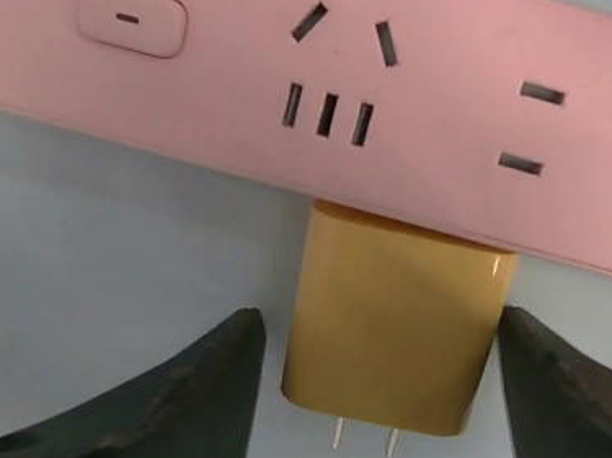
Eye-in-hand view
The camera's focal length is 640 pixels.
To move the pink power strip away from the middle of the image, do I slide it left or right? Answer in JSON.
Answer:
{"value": "right"}
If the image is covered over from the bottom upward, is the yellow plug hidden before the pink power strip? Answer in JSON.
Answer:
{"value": "yes"}
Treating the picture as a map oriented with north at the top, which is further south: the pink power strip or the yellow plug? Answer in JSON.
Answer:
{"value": "the yellow plug"}
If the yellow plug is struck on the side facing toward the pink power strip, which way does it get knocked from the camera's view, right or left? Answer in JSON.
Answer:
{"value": "left"}
